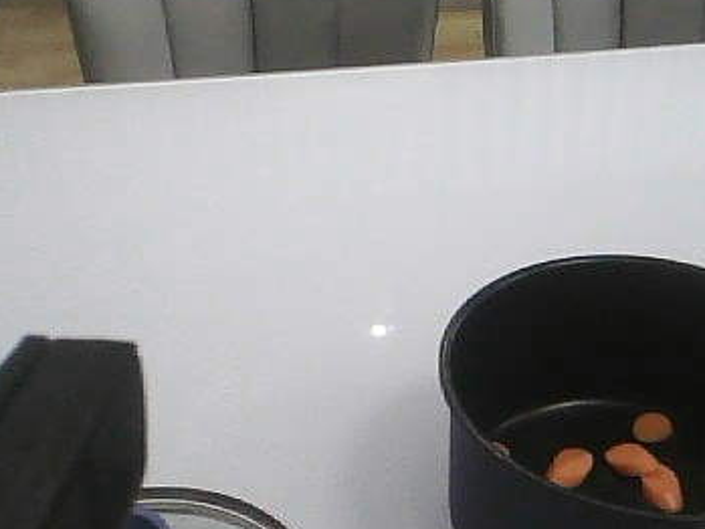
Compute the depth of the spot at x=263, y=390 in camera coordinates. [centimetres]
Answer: Its depth is about 53.7 centimetres.
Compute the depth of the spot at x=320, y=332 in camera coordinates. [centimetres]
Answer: Its depth is about 57.9 centimetres.
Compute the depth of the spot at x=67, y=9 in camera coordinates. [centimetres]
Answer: Its depth is about 124.1 centimetres.
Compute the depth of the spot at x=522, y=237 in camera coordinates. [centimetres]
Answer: Its depth is about 66.4 centimetres.
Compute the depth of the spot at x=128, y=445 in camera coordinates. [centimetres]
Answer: Its depth is about 10.5 centimetres.
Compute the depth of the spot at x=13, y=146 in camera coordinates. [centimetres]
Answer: Its depth is about 80.0 centimetres.
